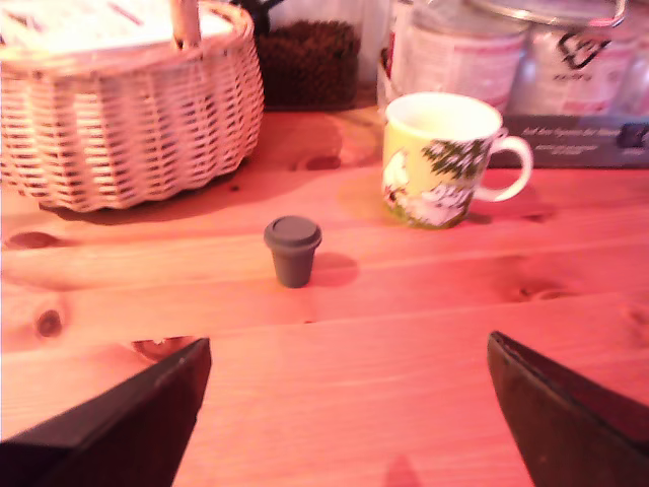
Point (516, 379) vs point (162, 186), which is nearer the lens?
point (516, 379)

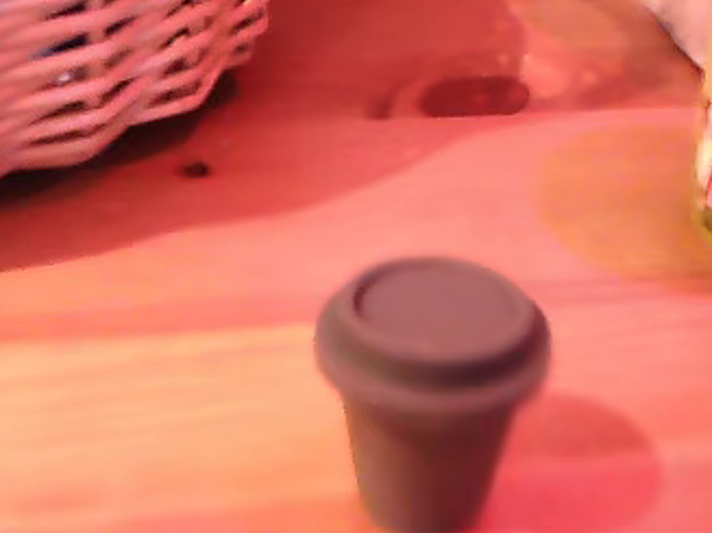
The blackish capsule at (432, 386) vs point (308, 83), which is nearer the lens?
the blackish capsule at (432, 386)

